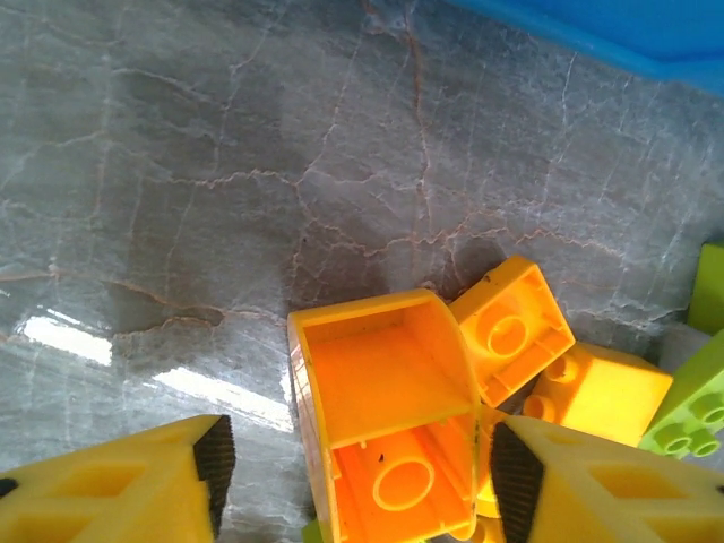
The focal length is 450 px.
Is the hollow orange brick @ (379,390) further away from the camera than the spot at (723,291)? Write 1 for yes and 0 for no. -> 0
Is the spot at (526,477) further away from the camera than the spot at (293,515)? Write 1 for yes and 0 for no. -> 0
Is the spot at (164,214) further away from the camera than the spot at (708,184)? Write 1 for yes and 0 for no. -> 0
Is the spot at (635,408) further away from the camera than the spot at (115,256)? Write 1 for yes and 0 for no. -> 1
How far apart, point to point, are the hollow orange brick @ (379,390) and the spot at (293,515)? Answer in centimeters. A rough figure will do. Spell it out. -> seven centimetres
In three-dimensional space, how far apart are the spot at (115,256) and the spot at (526,477)? Answer in centimeters. A rough figure will do. Spell it out. -> nine centimetres
From the spot at (164,214), how far is the spot at (723,291)? Answer in centimeters. A rough figure will do. Spell it out. -> seventeen centimetres
